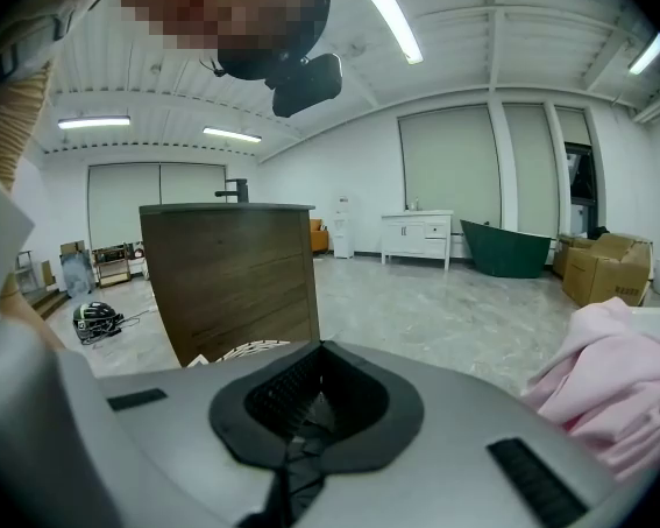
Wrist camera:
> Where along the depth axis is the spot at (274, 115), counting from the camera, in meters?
2.62
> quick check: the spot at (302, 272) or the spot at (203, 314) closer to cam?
spot at (203, 314)
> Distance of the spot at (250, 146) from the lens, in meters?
3.83
